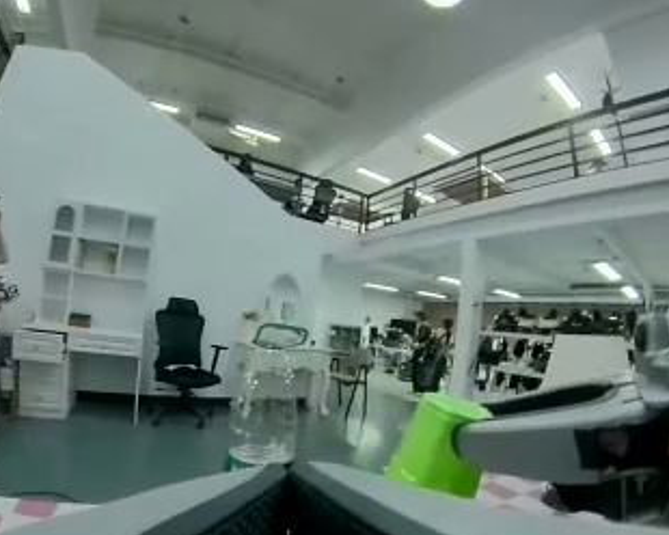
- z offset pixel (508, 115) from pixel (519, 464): 591 centimetres
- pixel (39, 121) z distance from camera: 234 centimetres
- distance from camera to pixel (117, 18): 429 centimetres
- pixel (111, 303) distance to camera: 259 centimetres
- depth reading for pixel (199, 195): 322 centimetres
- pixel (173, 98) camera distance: 670 centimetres
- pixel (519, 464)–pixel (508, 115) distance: 749 centimetres
